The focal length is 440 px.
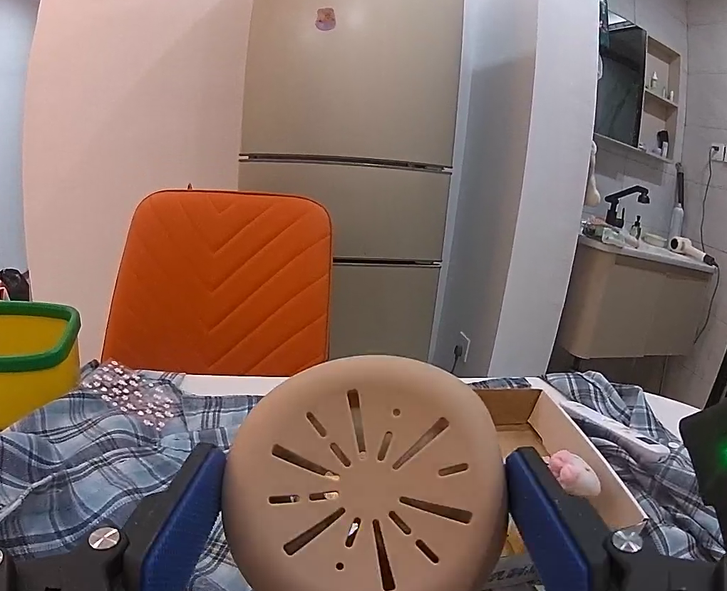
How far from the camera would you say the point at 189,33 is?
123.9cm

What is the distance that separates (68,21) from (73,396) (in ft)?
5.29

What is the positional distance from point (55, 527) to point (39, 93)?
1.69 meters

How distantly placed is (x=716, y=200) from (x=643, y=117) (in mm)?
515

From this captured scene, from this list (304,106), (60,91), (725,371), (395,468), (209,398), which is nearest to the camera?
(395,468)

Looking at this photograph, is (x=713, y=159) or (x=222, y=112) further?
(x=713, y=159)

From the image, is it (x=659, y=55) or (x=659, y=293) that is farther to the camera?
(x=659, y=55)

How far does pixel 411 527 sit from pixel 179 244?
0.62 metres

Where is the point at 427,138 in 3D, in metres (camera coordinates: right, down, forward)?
(0.155, -0.386, 1.021)

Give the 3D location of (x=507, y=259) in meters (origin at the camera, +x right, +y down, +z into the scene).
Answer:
(0.430, -0.114, 1.266)

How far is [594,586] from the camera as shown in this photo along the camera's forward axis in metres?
0.06

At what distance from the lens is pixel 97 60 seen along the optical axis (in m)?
1.19

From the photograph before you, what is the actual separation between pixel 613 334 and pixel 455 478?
1575 millimetres

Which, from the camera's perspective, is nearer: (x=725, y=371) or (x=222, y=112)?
(x=222, y=112)

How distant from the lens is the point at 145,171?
1.36 metres

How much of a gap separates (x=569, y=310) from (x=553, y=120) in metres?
0.67

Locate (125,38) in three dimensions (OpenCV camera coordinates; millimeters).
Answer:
(-830, -932, 1191)

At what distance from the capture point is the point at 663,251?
1480 millimetres

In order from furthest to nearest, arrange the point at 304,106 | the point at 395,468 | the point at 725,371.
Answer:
the point at 725,371, the point at 304,106, the point at 395,468

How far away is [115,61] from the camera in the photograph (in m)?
1.21

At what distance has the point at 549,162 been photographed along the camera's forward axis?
117.0cm

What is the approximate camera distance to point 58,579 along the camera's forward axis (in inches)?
2.14

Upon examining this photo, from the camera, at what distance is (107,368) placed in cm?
36.1
